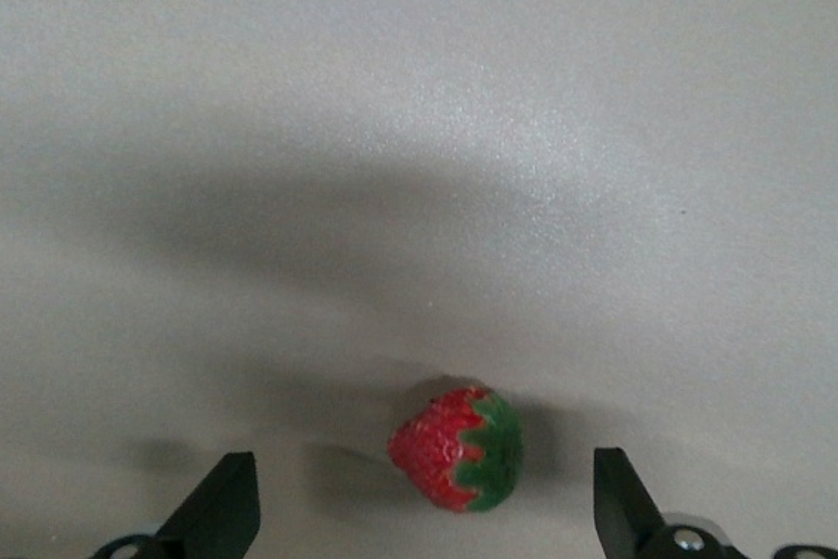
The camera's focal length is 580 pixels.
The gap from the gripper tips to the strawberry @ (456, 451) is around 2 centimetres.
